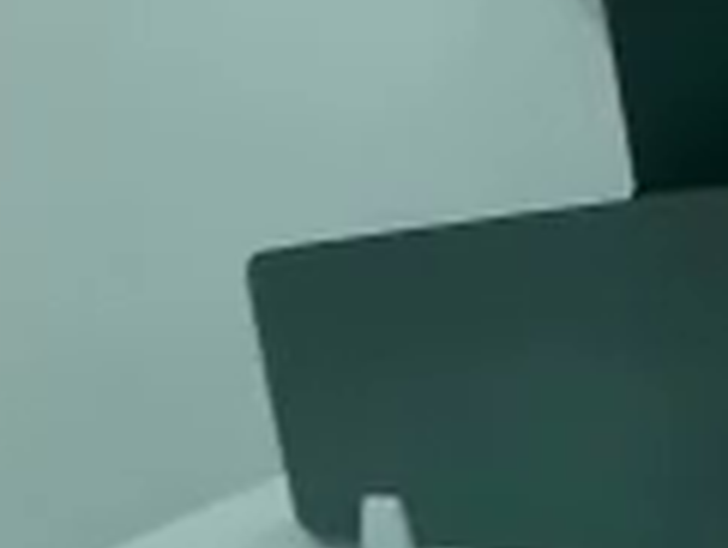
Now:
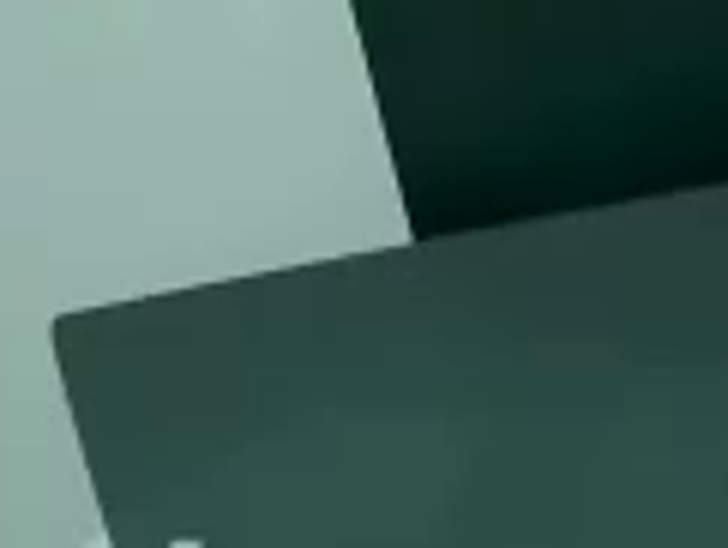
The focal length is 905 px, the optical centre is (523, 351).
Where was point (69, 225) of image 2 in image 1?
[209, 179]
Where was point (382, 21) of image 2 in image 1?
out of view
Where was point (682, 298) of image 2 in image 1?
out of view
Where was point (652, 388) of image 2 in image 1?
out of view
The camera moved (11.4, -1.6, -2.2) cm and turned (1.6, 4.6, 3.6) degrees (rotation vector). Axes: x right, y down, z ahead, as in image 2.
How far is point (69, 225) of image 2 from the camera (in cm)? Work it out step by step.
Match in image 1: (209, 179)
Lens distortion: too large to triangulate
Estimated depth ≈ 174.9 cm
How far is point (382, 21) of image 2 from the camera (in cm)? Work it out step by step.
Match in image 1: out of view, so can't triangulate
Estimated depth ≈ 68.1 cm
